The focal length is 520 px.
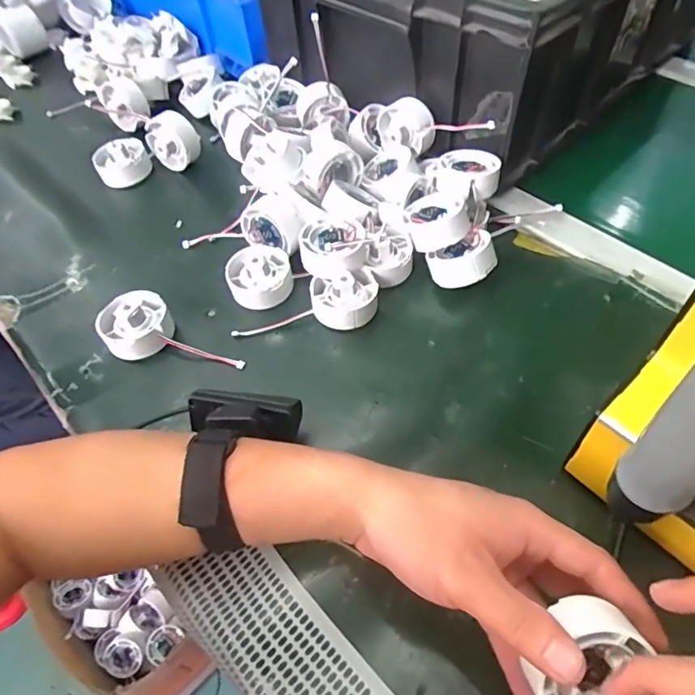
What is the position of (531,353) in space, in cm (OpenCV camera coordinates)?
(14.2, 0.5, 40.4)

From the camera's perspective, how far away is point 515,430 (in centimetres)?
36.6

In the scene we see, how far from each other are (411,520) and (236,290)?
26.5cm

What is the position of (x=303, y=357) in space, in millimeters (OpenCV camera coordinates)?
(-35, 8, 411)

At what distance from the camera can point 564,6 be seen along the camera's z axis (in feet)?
1.305

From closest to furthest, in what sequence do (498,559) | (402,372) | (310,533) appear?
(498,559) → (310,533) → (402,372)

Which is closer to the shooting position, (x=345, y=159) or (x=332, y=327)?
(x=332, y=327)

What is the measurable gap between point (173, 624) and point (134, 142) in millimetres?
696

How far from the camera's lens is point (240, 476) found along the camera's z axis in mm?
285

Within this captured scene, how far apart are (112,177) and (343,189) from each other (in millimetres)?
265

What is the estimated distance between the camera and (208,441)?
29.8cm

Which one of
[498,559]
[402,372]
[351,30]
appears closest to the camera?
[498,559]

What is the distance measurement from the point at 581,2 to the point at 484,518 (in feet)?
1.312

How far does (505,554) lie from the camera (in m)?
0.250

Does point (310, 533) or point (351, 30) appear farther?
point (351, 30)

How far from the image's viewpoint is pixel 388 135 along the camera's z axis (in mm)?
513

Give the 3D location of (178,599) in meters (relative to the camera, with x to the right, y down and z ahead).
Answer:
(-0.102, 0.153, 0.317)

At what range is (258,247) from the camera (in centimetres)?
46.4

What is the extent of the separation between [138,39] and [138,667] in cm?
86.4

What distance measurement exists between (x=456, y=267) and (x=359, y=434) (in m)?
0.162

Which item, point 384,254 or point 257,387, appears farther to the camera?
point 384,254

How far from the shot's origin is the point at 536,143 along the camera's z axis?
525 mm

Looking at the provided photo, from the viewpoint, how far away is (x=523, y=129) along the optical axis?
19.00 inches
